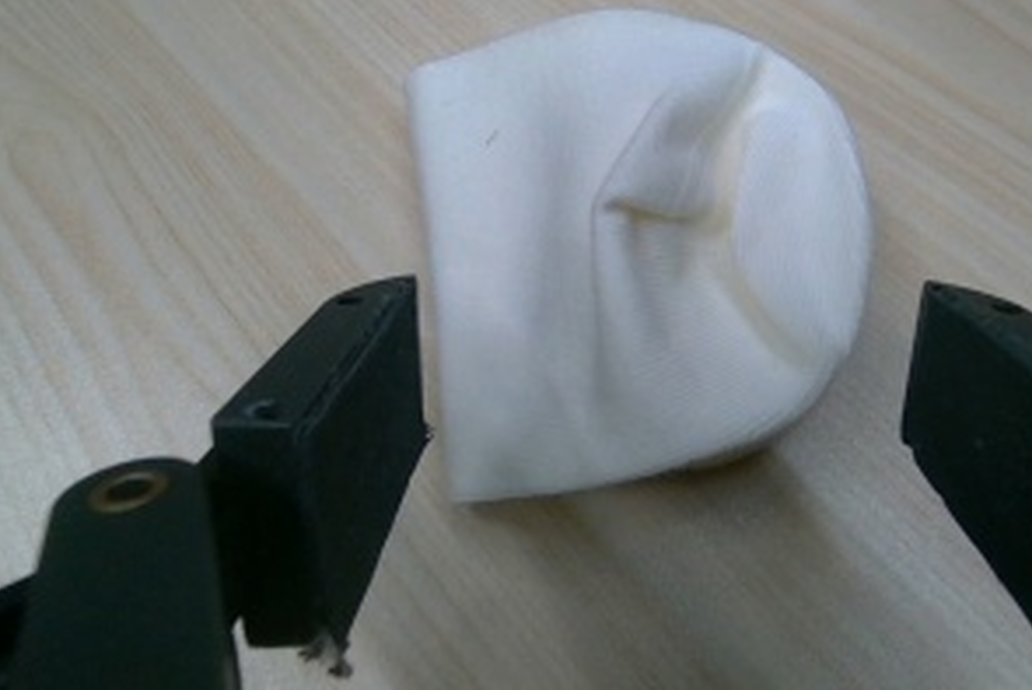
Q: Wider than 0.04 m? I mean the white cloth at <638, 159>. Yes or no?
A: yes
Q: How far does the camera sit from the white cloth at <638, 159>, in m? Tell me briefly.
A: 0.119 m.
